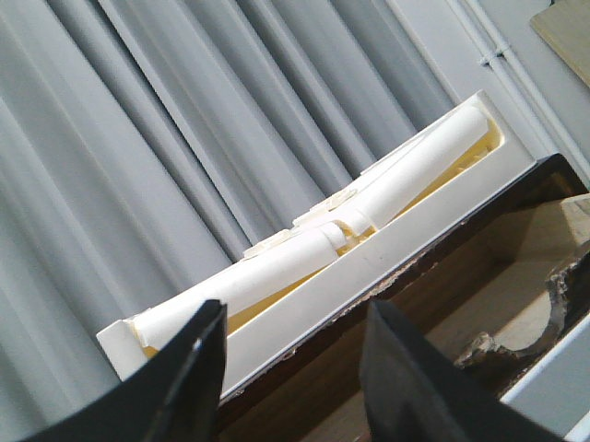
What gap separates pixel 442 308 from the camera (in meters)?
0.398

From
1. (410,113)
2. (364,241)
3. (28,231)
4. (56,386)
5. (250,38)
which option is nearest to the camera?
(364,241)

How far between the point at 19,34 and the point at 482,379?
0.937 m

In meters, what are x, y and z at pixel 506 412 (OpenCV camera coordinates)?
(0.031, 0.031, 0.068)

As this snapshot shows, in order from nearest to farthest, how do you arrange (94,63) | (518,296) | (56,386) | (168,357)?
(168,357) → (518,296) → (56,386) → (94,63)

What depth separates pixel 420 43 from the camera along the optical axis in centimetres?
101.8

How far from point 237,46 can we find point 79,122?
13.10 inches

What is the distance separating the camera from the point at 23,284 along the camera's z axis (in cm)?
71.0

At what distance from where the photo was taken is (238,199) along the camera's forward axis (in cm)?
82.9

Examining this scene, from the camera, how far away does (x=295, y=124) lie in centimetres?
90.3

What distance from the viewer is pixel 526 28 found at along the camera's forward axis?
1.082 meters

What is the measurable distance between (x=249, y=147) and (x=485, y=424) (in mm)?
829

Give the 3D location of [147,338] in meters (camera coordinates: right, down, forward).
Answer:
(-0.086, 0.080, 0.268)

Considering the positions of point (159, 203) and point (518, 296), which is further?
point (159, 203)

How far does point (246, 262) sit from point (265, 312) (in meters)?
0.038

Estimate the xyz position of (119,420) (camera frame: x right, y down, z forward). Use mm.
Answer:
(-25, 31, 64)

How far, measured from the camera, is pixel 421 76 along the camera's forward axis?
101.8cm

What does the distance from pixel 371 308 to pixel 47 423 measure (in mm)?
804

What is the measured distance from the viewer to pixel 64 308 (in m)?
0.736

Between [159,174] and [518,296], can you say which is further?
[159,174]

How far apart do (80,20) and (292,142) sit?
0.443 meters

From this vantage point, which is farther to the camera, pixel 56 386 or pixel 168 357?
pixel 56 386

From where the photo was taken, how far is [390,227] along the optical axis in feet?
1.038
